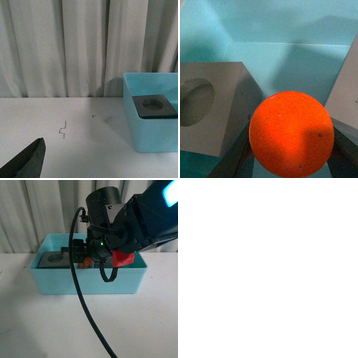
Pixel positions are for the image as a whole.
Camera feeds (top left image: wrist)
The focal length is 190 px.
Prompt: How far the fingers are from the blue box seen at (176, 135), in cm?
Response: 34.3

